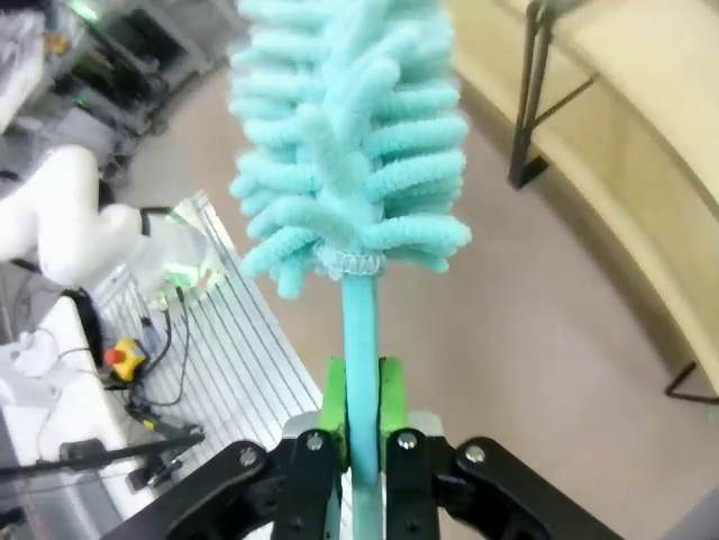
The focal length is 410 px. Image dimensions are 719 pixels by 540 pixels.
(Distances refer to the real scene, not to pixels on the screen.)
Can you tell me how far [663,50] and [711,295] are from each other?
0.901 feet

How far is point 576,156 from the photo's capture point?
0.404 meters

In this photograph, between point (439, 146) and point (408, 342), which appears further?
point (408, 342)

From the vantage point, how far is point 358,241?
0.103 m

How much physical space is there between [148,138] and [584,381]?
2.376m

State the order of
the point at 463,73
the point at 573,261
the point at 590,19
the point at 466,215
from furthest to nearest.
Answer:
the point at 466,215 → the point at 573,261 → the point at 463,73 → the point at 590,19

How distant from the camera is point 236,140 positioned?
74.2 centimetres

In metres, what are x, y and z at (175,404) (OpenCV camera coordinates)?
(-0.428, 0.294, 0.849)

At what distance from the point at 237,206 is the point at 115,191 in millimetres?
1845

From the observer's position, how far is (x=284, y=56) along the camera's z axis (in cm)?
9.9

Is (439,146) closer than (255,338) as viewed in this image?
Yes

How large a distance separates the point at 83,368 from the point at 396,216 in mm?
1004

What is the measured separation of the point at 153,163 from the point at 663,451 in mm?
2386

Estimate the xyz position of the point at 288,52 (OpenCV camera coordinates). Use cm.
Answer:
(-1.9, -6.1, 9.7)

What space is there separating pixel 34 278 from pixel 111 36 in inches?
62.41

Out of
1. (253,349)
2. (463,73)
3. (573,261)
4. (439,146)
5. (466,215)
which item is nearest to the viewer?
(439,146)

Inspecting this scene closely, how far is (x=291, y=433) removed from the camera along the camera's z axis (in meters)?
0.108

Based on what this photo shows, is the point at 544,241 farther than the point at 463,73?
Yes

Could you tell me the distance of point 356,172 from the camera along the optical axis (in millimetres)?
97

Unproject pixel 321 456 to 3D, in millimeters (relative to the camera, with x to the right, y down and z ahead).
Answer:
(-10, 45, 95)

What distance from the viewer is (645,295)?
0.495 metres

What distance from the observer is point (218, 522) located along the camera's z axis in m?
0.085

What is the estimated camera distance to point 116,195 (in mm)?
2045
